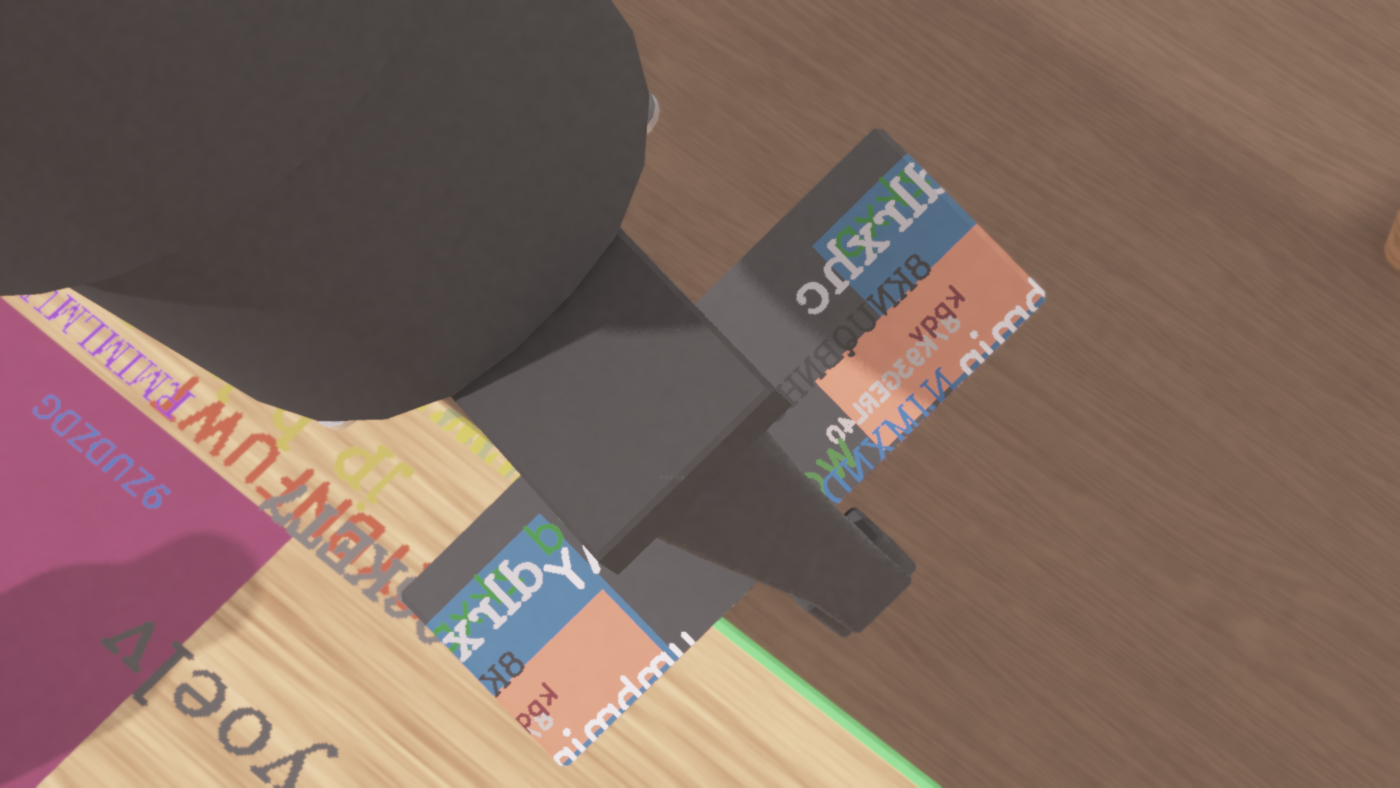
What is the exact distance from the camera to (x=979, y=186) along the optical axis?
5.280ft

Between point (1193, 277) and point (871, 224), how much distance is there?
1272 mm

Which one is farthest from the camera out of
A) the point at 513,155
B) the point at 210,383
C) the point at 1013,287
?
the point at 210,383

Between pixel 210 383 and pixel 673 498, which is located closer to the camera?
pixel 673 498

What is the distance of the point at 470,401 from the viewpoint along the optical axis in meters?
0.258

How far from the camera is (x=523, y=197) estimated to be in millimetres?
241

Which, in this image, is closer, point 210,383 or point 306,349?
point 306,349

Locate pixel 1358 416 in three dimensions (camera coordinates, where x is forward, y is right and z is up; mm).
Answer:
(1540, 351, -12)

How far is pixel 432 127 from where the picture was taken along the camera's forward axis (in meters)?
0.225

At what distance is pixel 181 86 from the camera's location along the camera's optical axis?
190 millimetres

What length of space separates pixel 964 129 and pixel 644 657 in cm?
131.4

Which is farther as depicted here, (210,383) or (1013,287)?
(210,383)

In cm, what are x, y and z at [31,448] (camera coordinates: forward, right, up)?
(75.6, -17.5, -1.4)

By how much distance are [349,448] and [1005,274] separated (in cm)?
44.2

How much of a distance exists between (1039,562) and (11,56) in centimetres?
134.1

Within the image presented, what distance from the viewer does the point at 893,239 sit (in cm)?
33.5

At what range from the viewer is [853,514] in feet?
1.107

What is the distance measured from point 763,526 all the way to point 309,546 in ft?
1.549

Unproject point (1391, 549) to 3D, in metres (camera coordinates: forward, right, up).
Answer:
(1.502, 0.360, -0.081)

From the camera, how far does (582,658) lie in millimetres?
336

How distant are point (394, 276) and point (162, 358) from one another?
21.50 inches

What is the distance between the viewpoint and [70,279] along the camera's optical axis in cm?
20.7

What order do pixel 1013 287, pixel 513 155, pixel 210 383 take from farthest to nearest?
pixel 210 383 → pixel 1013 287 → pixel 513 155
